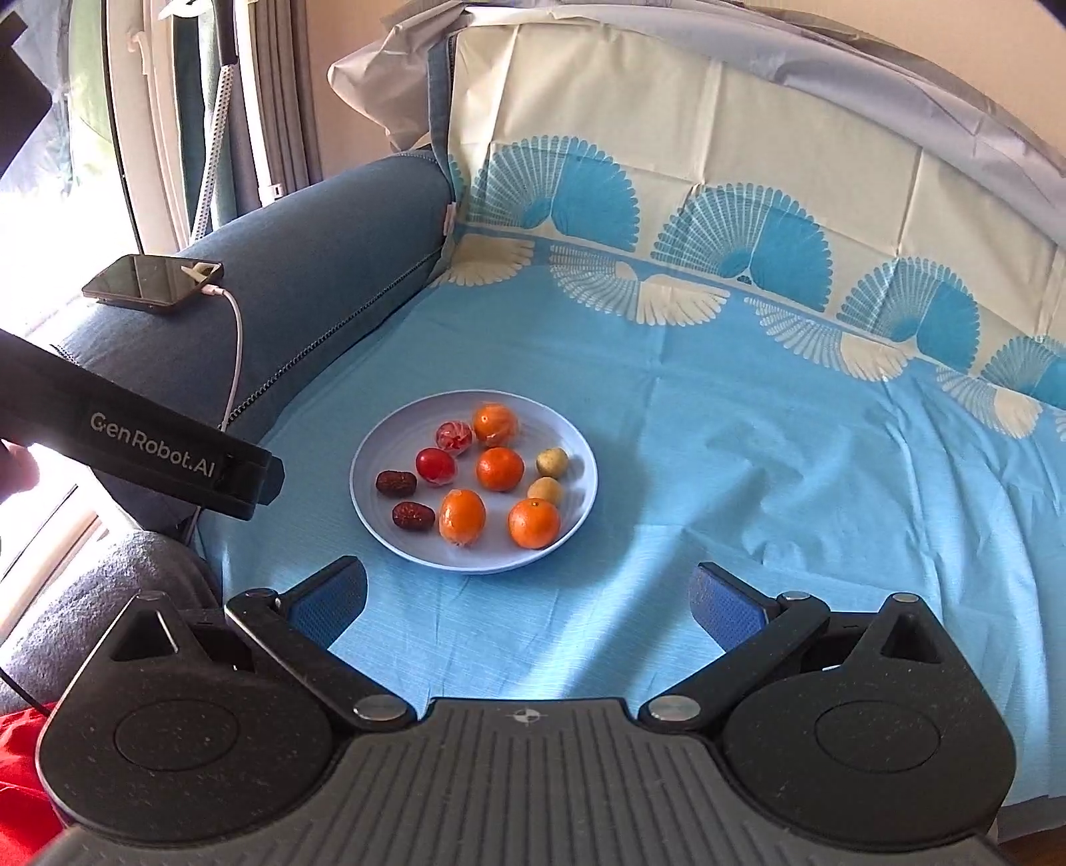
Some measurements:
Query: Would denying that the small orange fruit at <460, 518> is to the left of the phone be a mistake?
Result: no
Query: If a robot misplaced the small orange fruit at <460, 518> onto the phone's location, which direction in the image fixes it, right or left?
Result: right
